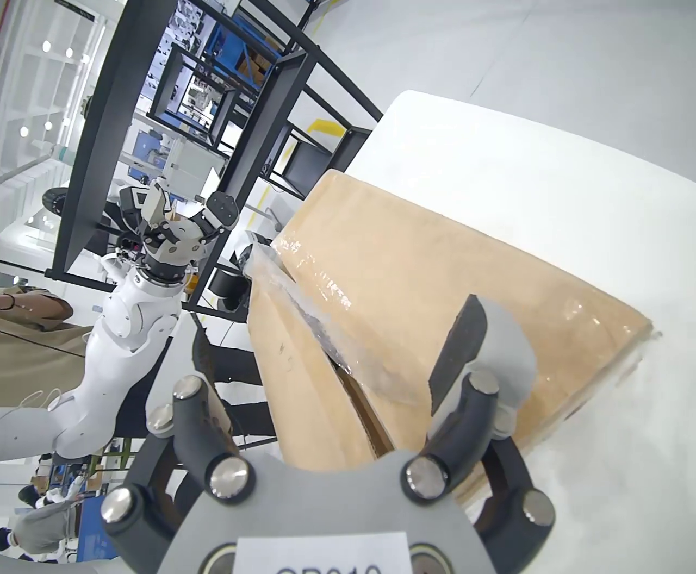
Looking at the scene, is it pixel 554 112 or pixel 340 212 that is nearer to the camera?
pixel 340 212

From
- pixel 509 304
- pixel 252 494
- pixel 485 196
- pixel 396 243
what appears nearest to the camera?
pixel 252 494

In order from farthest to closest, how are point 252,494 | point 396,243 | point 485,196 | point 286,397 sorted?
point 485,196
point 286,397
point 396,243
point 252,494

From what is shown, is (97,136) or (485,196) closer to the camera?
(485,196)

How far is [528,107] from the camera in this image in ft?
3.025

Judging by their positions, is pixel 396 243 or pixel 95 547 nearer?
pixel 396 243

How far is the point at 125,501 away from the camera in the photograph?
0.067 meters

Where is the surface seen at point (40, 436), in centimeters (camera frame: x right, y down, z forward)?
(-53.3, 25.1, 44.9)

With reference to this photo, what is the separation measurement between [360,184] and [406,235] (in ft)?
0.329

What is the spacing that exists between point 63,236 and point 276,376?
68.5 cm

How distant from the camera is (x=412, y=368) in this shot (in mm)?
147

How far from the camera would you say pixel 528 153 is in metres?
0.288

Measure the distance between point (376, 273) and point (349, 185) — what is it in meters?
0.117

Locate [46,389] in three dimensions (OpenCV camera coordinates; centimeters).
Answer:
(-69.7, 22.3, 60.9)

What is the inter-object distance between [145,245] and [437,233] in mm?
374

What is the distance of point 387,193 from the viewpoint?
205 mm

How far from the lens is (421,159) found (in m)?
0.416

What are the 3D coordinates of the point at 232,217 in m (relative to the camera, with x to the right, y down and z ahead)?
(-0.156, -0.117, 0.396)

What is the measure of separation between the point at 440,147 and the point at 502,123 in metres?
0.090

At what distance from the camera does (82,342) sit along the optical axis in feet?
2.441

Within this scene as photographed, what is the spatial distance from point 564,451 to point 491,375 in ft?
0.744

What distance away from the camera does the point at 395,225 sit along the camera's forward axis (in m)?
0.184

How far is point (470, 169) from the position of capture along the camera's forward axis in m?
0.343
